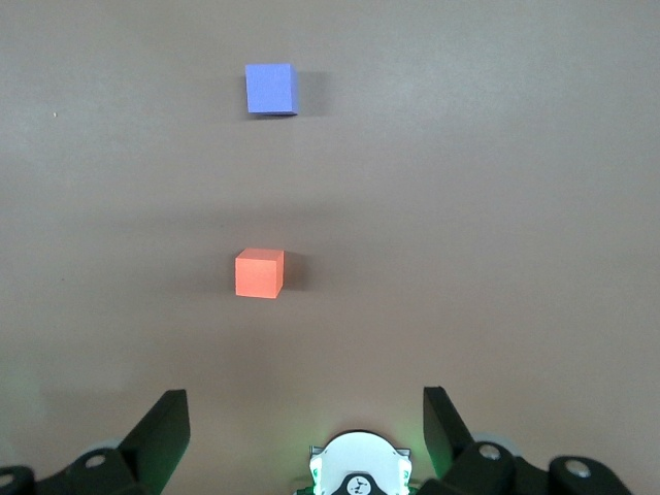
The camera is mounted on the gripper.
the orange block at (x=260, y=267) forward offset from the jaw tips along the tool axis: 44 cm.
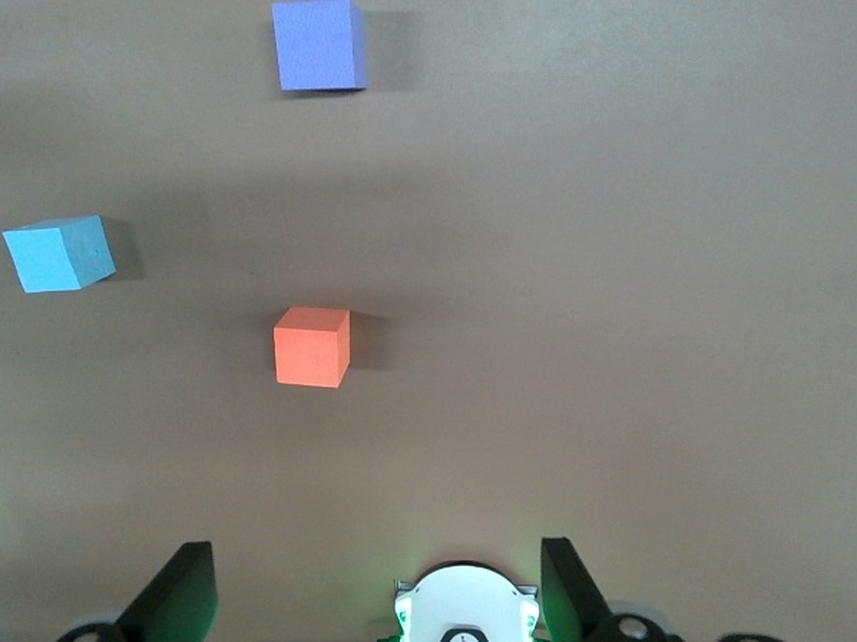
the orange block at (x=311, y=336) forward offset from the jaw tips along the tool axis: 37 cm.
